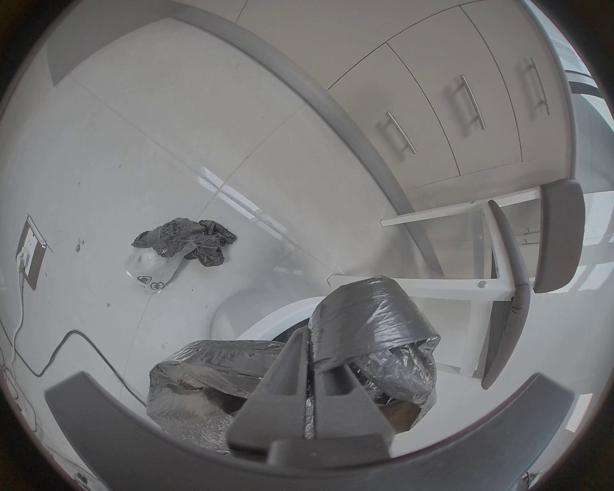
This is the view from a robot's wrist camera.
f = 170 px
[request] How far is the spot at (341, 205) from where the picture was taken? [millimetres]
[reply] Approximately 525 millimetres.
[request] Could you estimate how far the spot at (263, 292) is from the camera? [millimetres]
[reply] Approximately 360 millimetres.
[request] Give me the range from the camera to the spot at (447, 188). [millimetres]
[reply] Approximately 465 millimetres.
[request] depth of the spot at (310, 262)
[millimetres]
[reply] Approximately 441 millimetres.
[request] What is the depth value of the spot at (222, 151)? [millimetres]
[reply] Approximately 321 millimetres.
[request] Which is nearer to us in this shot, the spot at (192, 243) or the spot at (311, 232)?
[reply] The spot at (192, 243).
